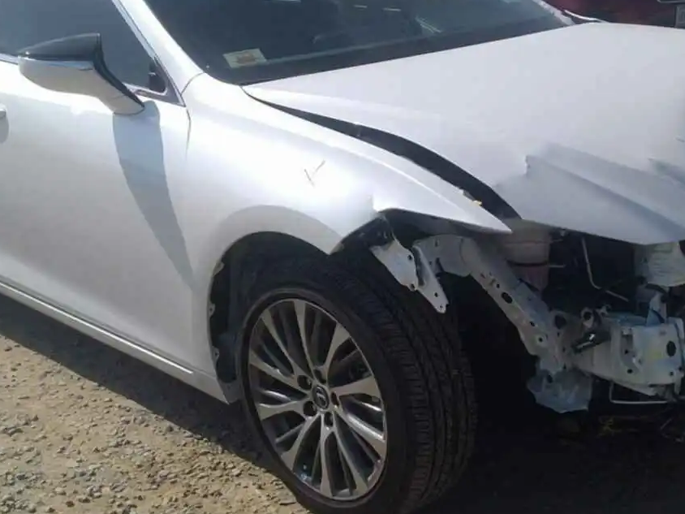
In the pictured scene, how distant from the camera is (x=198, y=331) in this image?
3769mm

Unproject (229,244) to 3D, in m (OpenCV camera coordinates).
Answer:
(-0.33, -0.04, 3.51)

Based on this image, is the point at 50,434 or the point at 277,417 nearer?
the point at 277,417

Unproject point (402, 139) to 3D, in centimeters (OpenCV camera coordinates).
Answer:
(16, -31, 319)

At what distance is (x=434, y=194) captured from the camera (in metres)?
3.01

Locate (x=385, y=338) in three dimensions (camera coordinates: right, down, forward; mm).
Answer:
(115, 214, 3163)

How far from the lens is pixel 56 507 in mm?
3824

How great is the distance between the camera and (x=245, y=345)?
362cm

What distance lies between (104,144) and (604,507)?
195 centimetres

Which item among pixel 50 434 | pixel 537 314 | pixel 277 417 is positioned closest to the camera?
pixel 537 314

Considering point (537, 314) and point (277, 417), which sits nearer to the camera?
point (537, 314)

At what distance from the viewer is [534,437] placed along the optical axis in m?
3.59

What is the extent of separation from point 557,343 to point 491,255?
28 cm

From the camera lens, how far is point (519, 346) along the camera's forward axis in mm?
3274

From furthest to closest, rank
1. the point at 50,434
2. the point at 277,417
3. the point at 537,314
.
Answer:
1. the point at 50,434
2. the point at 277,417
3. the point at 537,314

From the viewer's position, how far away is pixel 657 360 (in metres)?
2.94

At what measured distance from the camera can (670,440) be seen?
3548 millimetres

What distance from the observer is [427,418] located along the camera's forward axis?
317 cm

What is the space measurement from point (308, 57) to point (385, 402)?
1258 mm

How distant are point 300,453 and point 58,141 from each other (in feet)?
4.55

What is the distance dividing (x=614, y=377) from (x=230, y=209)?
46.9 inches

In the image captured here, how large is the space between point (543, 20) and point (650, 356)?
198 cm

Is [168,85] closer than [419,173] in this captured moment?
No
